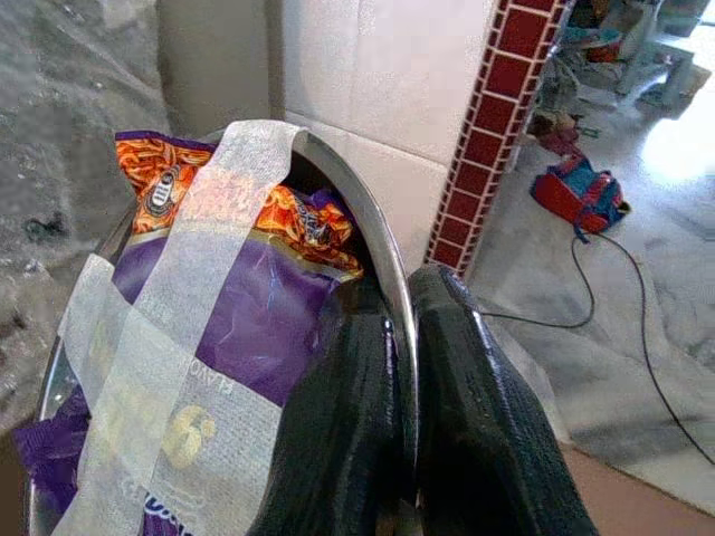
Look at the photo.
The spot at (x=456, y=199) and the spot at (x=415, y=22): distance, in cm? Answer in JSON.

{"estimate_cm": 24.2}

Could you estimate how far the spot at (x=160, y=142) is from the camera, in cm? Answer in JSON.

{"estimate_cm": 14.9}

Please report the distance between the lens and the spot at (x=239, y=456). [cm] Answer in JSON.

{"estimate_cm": 10.0}

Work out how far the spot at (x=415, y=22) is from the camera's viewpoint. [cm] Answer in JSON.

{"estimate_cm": 55.9}

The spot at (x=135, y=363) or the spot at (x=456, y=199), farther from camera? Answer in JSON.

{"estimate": "spot at (x=456, y=199)"}

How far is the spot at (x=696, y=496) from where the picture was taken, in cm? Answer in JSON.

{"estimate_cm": 82.6}

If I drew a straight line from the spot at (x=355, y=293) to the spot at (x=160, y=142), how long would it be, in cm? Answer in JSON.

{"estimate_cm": 9.6}

